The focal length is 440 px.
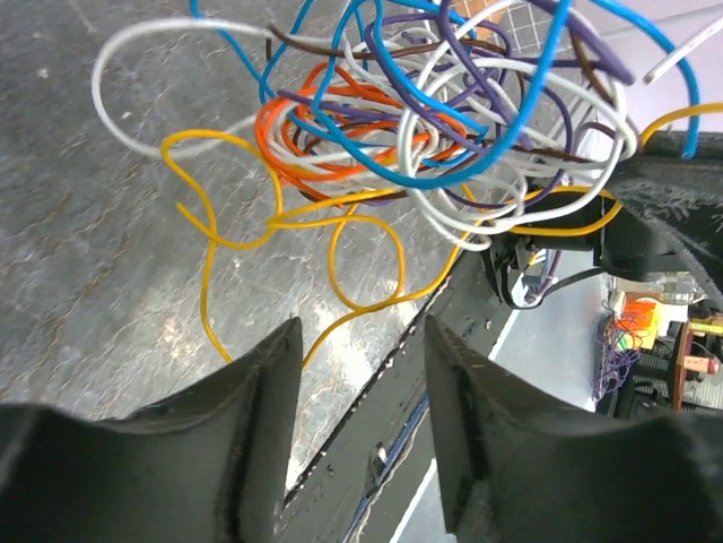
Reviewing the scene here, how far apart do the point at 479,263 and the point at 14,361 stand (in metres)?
0.33

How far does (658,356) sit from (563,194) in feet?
11.53

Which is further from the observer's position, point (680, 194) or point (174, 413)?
point (680, 194)

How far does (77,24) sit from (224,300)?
0.11 metres

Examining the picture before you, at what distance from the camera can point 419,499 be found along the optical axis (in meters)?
0.34

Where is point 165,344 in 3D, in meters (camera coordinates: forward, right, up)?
(0.178, -0.082, -0.029)

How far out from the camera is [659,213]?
11.1 centimetres

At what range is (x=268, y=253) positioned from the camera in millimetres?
214

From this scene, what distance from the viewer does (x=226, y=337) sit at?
200mm

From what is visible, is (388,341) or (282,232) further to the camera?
(388,341)

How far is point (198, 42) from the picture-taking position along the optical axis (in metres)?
0.18

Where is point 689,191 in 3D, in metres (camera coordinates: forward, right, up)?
(0.100, 0.074, 0.018)

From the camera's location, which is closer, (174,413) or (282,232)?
(174,413)

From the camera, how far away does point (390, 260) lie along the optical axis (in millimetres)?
291

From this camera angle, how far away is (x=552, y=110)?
1.647 feet

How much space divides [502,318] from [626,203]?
0.33 m

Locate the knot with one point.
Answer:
(441, 126)

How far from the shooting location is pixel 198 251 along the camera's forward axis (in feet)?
0.61
